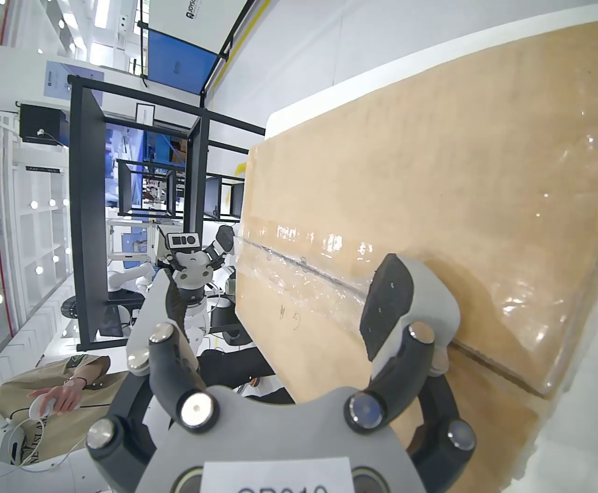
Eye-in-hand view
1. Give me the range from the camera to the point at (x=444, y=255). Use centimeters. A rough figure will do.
9 centimeters, roughly.
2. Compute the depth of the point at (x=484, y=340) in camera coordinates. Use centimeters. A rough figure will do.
I'd say 8 centimeters.
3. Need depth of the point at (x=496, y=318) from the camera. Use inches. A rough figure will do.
3 inches or so.
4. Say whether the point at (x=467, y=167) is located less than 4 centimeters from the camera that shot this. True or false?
False.
